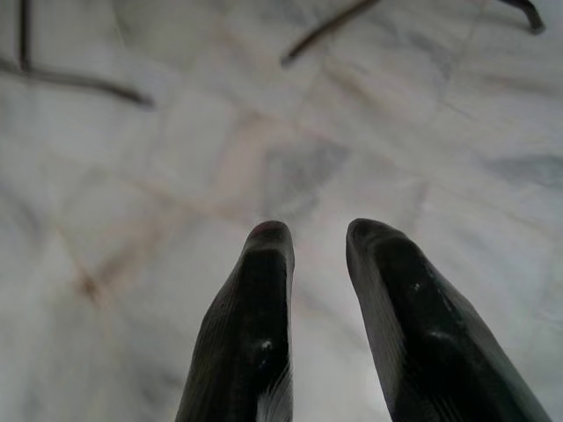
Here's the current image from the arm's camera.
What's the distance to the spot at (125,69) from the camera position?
~0.853 m
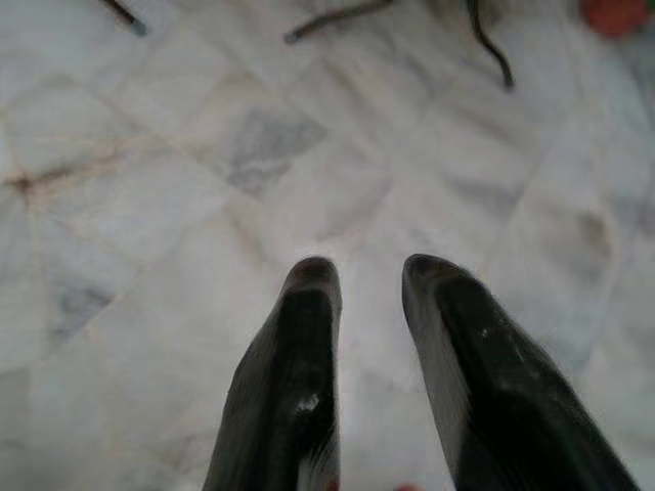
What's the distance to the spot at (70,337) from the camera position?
~0.689 m
